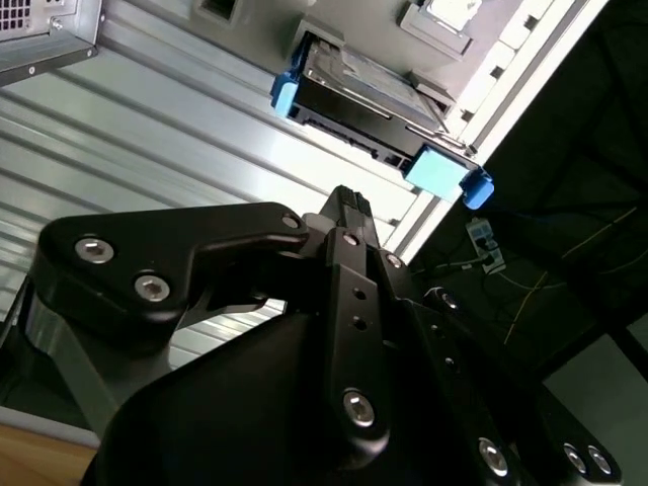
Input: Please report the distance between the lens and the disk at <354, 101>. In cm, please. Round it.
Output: Its depth is about 19 cm.
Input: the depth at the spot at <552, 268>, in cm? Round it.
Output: Maybe 141 cm.
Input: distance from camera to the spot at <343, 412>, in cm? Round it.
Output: About 6 cm from the camera.
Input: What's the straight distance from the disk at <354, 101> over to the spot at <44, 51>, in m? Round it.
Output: Around 0.22 m, point to point.
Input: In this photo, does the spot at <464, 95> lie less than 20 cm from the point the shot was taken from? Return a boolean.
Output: false
